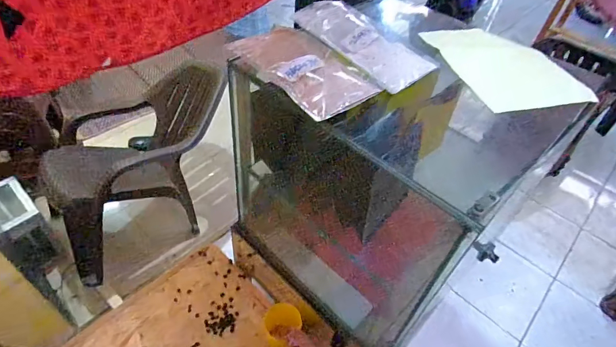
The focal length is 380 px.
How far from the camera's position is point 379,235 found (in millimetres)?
706

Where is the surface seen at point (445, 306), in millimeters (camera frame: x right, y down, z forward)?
(548, 531, 1553)

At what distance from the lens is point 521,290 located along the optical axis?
1700 millimetres

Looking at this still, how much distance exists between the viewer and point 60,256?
1.51m

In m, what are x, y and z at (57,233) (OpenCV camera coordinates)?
(-1.051, 0.251, 1.527)

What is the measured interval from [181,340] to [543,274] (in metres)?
1.66

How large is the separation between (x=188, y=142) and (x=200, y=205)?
502mm

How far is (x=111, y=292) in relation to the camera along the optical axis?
140.8 centimetres

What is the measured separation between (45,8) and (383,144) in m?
0.71

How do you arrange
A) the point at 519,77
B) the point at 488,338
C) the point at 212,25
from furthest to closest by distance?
the point at 488,338 → the point at 212,25 → the point at 519,77

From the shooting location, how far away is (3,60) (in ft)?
2.31

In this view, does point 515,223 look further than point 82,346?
Yes

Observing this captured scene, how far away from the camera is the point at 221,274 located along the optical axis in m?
0.86

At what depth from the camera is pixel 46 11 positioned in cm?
72.2

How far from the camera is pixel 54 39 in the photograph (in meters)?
0.76

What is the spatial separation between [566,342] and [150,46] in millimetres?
1881

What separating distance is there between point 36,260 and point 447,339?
5.355ft

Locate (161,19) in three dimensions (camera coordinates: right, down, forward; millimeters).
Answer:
(-375, -394, 933)

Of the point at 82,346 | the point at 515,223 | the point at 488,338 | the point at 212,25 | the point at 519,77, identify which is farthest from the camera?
the point at 515,223

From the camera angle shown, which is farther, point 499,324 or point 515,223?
point 515,223

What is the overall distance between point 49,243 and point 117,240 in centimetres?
25.8

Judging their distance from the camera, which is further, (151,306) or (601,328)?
(601,328)

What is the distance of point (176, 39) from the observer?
39.70 inches
